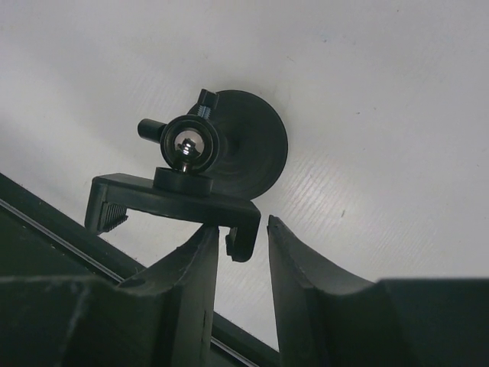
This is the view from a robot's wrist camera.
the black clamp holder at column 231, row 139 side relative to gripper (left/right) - left
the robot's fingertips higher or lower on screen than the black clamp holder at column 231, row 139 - lower
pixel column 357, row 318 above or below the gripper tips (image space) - below
